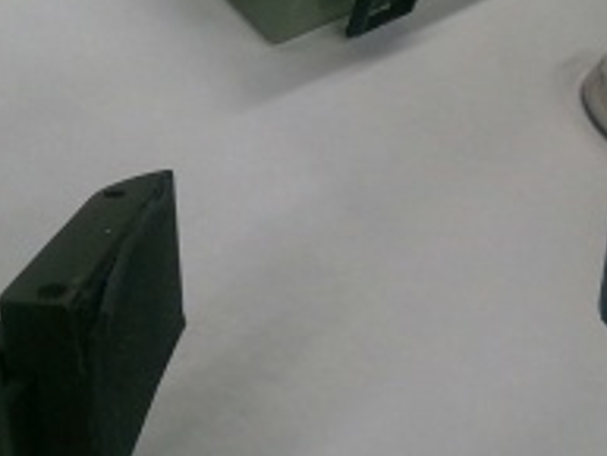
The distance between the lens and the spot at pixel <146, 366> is 8 centimeters.
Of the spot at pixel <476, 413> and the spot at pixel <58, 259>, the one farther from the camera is the spot at pixel <476, 413>.
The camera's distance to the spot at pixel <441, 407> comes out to 16 centimeters.
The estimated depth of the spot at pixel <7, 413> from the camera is 6 centimeters.
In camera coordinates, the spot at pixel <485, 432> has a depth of 16 centimeters.
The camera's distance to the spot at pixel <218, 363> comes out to 15 centimeters.
